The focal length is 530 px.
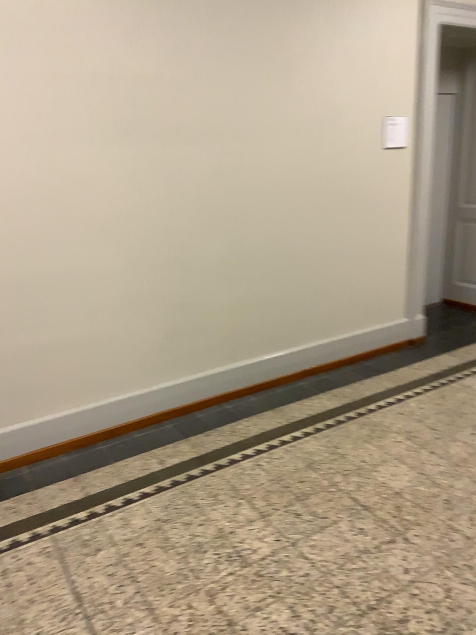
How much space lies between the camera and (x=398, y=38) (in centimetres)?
347

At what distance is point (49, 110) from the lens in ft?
8.31

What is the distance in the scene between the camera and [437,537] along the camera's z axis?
2.15 m

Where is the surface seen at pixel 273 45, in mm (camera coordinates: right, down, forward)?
(205, -1576, 3041)

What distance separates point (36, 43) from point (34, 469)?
2.08 m

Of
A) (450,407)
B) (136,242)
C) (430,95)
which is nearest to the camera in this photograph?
(136,242)

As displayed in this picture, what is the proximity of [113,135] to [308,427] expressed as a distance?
192 centimetres

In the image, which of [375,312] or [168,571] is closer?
[168,571]

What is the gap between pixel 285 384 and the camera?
3.59m

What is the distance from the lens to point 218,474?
8.63 feet

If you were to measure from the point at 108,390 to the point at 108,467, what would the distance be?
48 cm

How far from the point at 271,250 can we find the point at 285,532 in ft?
5.92

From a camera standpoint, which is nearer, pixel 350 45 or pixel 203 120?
pixel 203 120

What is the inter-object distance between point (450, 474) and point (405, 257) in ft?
6.26

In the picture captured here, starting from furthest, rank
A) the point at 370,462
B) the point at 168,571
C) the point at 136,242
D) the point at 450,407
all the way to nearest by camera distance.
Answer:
the point at 450,407 > the point at 136,242 > the point at 370,462 > the point at 168,571

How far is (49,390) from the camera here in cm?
284

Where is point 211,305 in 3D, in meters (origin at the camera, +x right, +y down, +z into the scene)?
(-0.17, -0.08, 3.29)

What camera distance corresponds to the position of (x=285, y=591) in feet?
6.25

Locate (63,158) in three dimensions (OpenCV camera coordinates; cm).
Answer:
(-87, -79, 262)

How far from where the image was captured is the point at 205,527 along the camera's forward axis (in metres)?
2.26

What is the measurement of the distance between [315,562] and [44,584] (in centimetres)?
103

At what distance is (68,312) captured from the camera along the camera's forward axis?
2.80 metres
